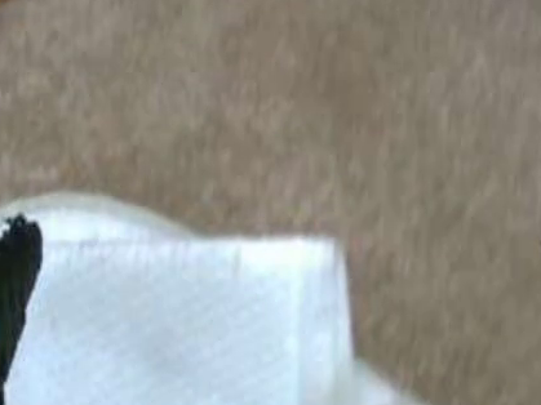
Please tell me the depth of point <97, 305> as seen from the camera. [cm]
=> 19.1 cm
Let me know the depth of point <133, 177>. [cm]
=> 28.2 cm
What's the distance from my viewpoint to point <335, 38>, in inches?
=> 14.5 in
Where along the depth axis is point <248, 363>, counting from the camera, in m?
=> 0.188 m
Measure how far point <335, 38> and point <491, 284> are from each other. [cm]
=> 14.2 cm
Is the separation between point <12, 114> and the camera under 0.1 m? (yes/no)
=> No
